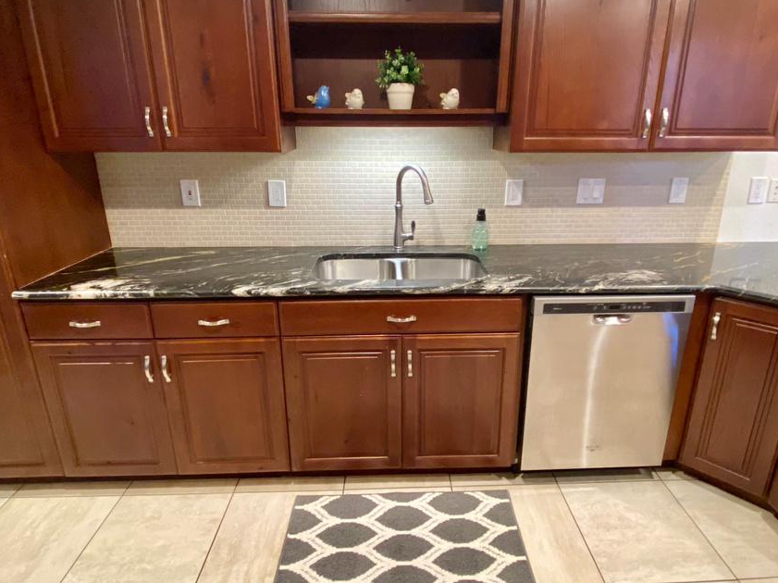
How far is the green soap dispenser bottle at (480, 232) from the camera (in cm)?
202.9
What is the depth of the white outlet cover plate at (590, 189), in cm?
207.4
